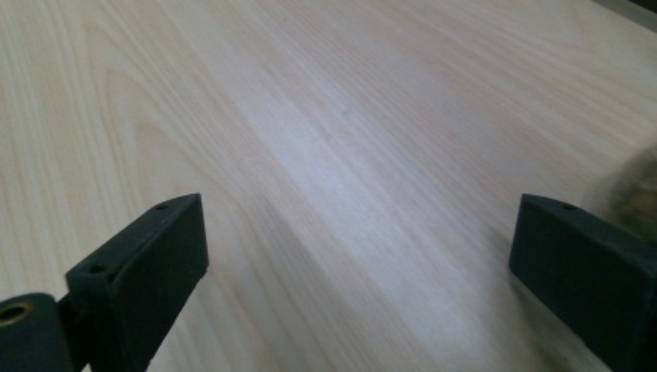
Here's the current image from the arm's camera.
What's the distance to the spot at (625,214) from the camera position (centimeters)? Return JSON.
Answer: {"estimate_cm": 9.6}
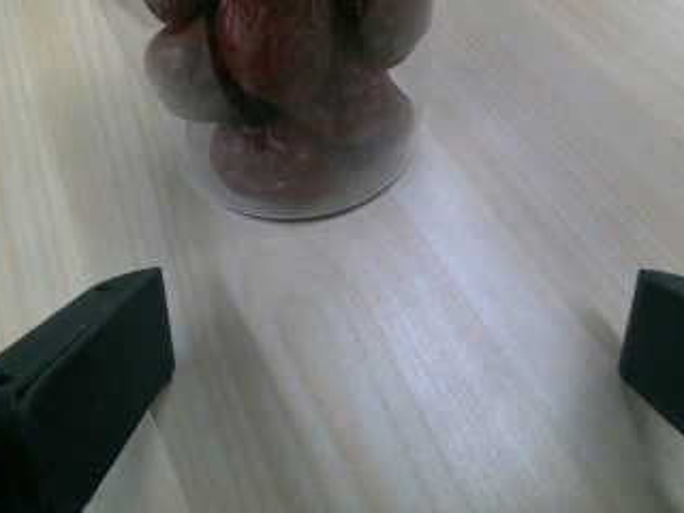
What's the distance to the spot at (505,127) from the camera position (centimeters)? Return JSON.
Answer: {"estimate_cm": 12.4}
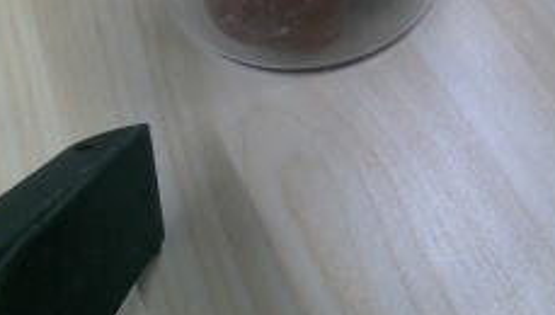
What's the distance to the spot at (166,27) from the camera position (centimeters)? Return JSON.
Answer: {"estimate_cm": 12.1}
